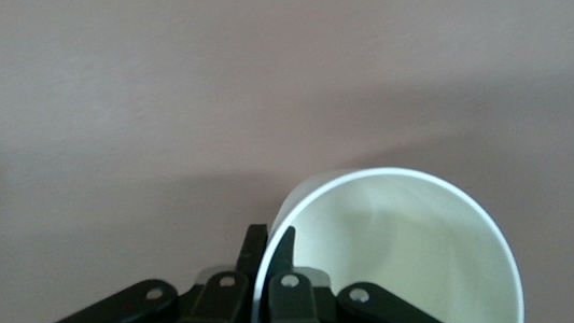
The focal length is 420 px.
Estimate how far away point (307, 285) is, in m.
0.118
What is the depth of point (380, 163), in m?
0.257
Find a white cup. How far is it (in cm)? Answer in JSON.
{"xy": [401, 230], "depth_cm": 18.8}
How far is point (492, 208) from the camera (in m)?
0.260
